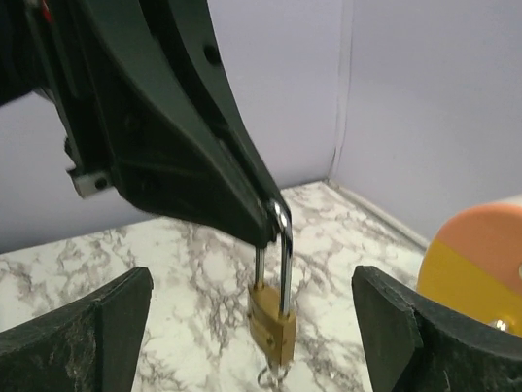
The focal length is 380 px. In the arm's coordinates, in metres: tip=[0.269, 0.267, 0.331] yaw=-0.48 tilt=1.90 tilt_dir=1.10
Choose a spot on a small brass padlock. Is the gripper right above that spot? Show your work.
Small brass padlock: pixel (271, 313)
Going straight down, the gripper lands at: (250, 338)
Gap right in the picture ≈ 0.009 m
Gap up in the picture ≈ 0.000 m
Picture right, in the arm's axes = (cos(yaw), sin(yaw)) = (cos(-0.48), sin(-0.48)) = (0.887, -0.462)
Picture up, in the arm's axes = (-sin(yaw), cos(yaw)) = (0.462, 0.887)
Move = gap right × picture right + gap up × picture up = 0.009 × (0.887, -0.462) + 0.000 × (0.462, 0.887) = (0.008, -0.004) m
New position = tip + move = (0.269, 0.267) + (0.008, -0.004) = (0.277, 0.263) m
Distance to move = √(0.008² + (-0.004)²) = 0.009 m
Lined up (within 0.02 m)? 0.009 < 0.02, so yes
